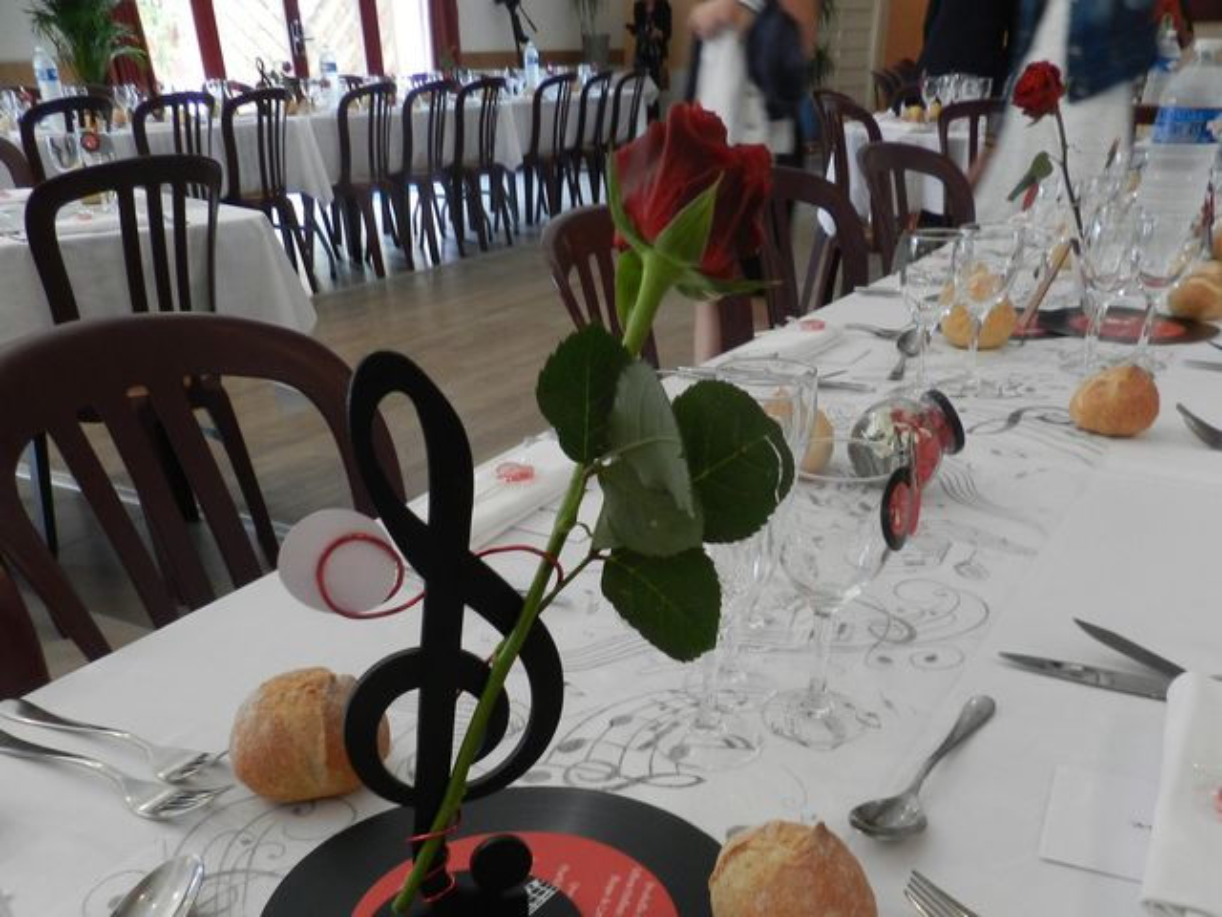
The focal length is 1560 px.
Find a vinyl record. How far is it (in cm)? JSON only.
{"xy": [1127, 325], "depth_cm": 151.1}
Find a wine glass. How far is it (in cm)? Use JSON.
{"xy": [841, 568], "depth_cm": 78.1}
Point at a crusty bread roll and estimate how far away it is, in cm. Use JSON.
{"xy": [296, 738], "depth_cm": 73.4}
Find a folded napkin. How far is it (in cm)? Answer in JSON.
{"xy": [512, 491], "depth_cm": 107.3}
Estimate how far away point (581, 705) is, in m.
0.840
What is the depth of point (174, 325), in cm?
111.9
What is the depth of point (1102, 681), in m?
0.842
